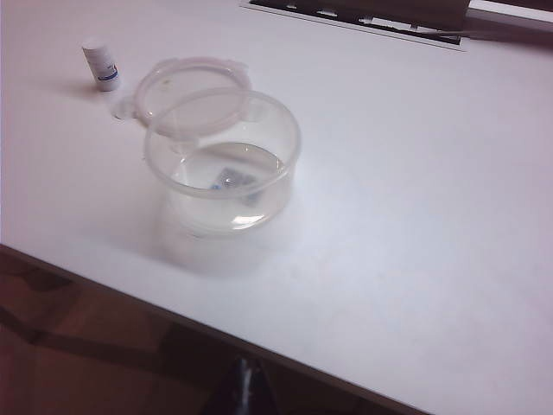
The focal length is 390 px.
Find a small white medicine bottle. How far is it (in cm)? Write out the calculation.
Position in the image: (100, 65)
Edge pixels: (92, 42), (112, 90)
Apparent size = √((112 - 92)² + (90 - 42)²) = 52 px
Physical size ≈ 6.6 cm
Distance = focal length · physical size / apparent size = 390 · 6.6 / 52 = 49.5 cm
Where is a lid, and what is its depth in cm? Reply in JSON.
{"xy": [186, 82], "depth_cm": 57.2}
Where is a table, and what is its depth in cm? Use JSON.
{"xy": [415, 217], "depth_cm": 42.5}
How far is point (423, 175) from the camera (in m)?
0.464
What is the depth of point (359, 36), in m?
0.652
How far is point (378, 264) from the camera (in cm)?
39.0
